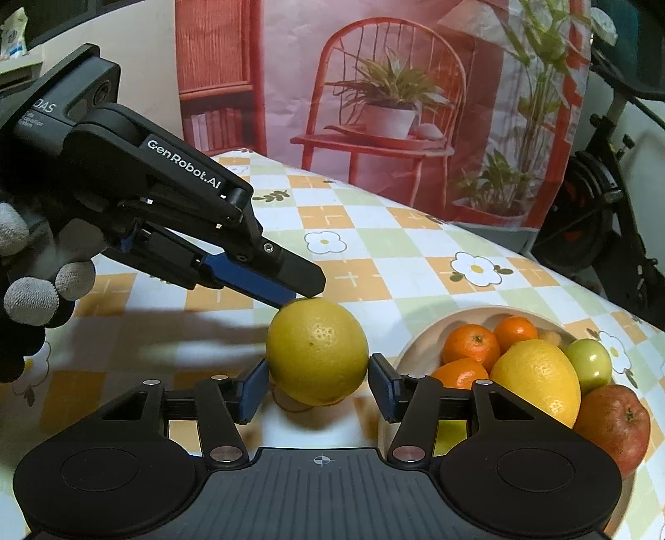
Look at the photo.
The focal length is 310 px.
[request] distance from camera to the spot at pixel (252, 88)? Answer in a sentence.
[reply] The z-distance from the camera to the spot at pixel (252, 88) is 0.607 m.
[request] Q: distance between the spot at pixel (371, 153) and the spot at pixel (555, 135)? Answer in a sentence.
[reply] The 3D distance between the spot at pixel (371, 153) and the spot at pixel (555, 135) comes to 0.676 m.
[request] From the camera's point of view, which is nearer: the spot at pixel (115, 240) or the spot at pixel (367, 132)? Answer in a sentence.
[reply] Of the spot at pixel (115, 240) and the spot at pixel (367, 132), nearest the camera position is the spot at pixel (115, 240).
